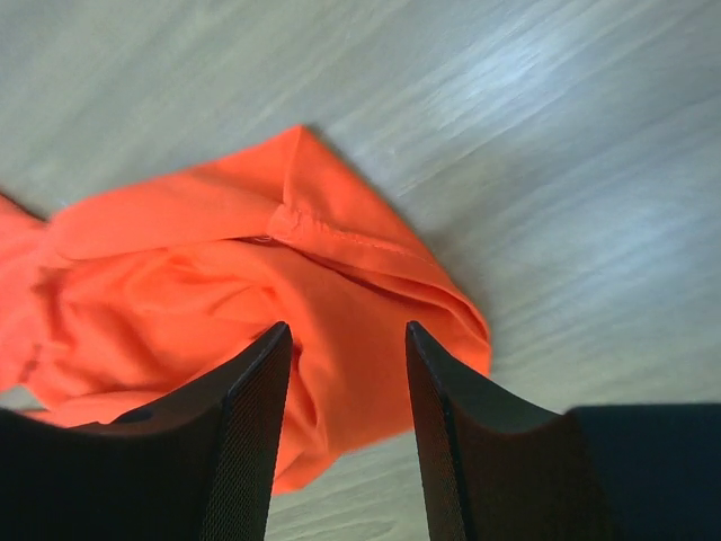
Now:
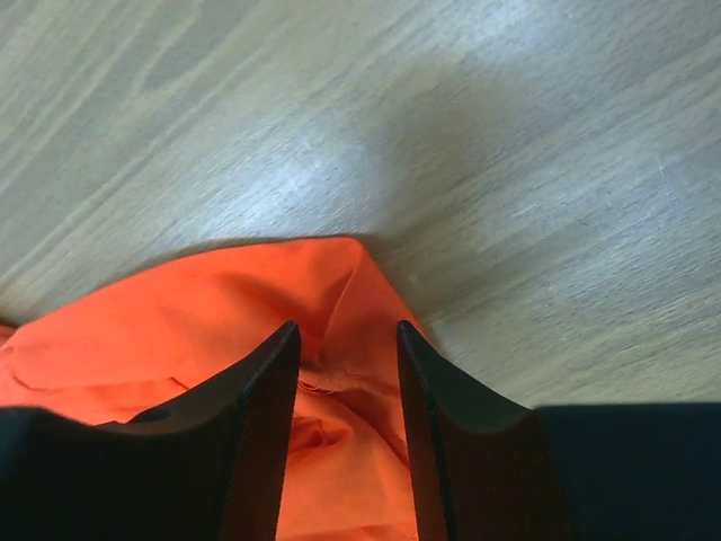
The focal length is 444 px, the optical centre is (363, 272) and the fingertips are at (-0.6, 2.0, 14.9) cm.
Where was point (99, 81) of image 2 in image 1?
[175, 5]
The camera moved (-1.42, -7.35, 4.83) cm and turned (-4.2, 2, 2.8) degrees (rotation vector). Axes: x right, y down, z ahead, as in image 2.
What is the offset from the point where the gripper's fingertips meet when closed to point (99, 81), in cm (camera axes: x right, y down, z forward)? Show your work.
Same point in image 1: (175, 5)
Lens distortion: small
Corrected for the turn = (175, 5) rotated by (4.2, -2, -2.8) degrees = (132, -36)
Disparity in y = -36 - 81 = -117 px
Pixels from centre = -36 - 272 = -308 px
Depth = (focal length * move down - pixels from centre * move ahead) / disparity = (444 * (-7.35) - (-308) * 4.83) / (-117) = (-3263.4 - (-1487.64)) / (-117) = -1775.76 / (-117) = 15.2 cm
Right of the camera ~ -9.2 cm
Down from the camera ~ -6.6 cm
Offset = (right, down, depth) - fingertips = (-9.2, -6.6, 15.2) - (-0.6, 2.0, 14.9) = (-8.6, -8.6, 0.3) cm
Would the fingertips close on that exact spot? no
